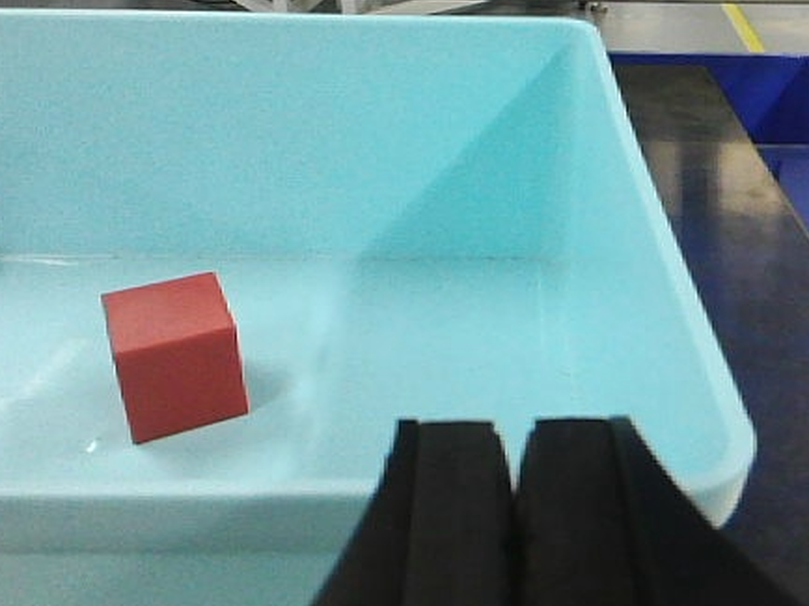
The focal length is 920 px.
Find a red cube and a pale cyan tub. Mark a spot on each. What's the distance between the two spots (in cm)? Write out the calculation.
Red cube: pixel (178, 355), depth ≈ 27.3 cm
Pale cyan tub: pixel (670, 319), depth ≈ 19.4 cm
Offset in the image plane ≈ 13.3 cm
Depth offset = 27.3 − 19.4 = 7.9 cm
Straight-line distance = √(offset in the image plane² + depth offset²) = √(13.3² + 7.9²) = 15.5 cm
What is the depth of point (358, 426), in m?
0.29
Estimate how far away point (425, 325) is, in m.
0.34
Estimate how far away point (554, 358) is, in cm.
32.4
